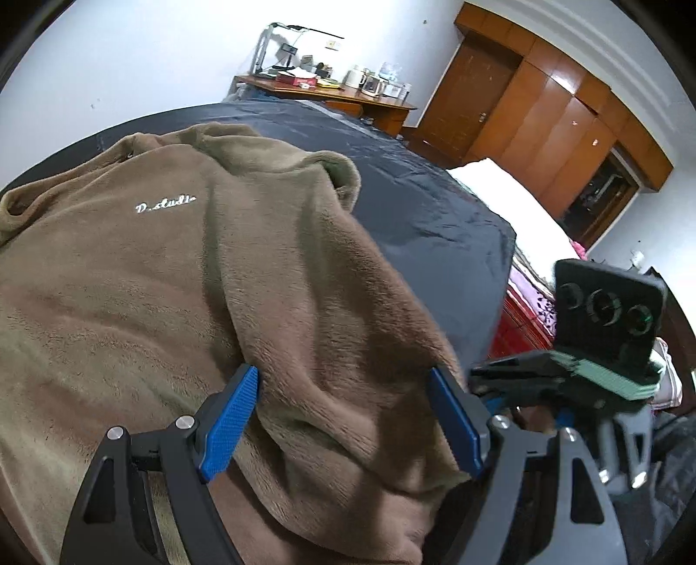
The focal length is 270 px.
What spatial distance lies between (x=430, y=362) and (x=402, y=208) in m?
0.301

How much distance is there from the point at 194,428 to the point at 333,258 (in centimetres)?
11.7

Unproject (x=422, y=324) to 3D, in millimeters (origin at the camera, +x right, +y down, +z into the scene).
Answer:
(34, 14, 121)

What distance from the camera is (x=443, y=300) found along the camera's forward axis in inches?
11.05

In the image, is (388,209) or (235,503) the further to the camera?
(388,209)

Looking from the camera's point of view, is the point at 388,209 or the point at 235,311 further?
the point at 388,209

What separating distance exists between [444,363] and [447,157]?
362.5cm

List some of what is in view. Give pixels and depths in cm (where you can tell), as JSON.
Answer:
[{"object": "dark bed cover", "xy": [426, 209], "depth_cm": 39.3}, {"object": "brown fleece sweatshirt", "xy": [174, 283], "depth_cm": 16.5}, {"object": "shared fleece", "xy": [218, 278]}]

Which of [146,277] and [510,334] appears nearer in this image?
[146,277]

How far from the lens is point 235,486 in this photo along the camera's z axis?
10.2cm

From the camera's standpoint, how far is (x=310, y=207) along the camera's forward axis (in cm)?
18.6

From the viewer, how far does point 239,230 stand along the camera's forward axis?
0.182 m

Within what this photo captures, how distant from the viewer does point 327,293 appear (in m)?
0.149

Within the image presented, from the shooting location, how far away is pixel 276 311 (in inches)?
5.48

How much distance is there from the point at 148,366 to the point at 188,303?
53 mm

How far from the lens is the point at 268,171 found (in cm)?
23.3

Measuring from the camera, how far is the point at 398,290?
13.2cm

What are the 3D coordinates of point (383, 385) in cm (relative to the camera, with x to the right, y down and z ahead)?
(1.6, 4.2, 11.8)
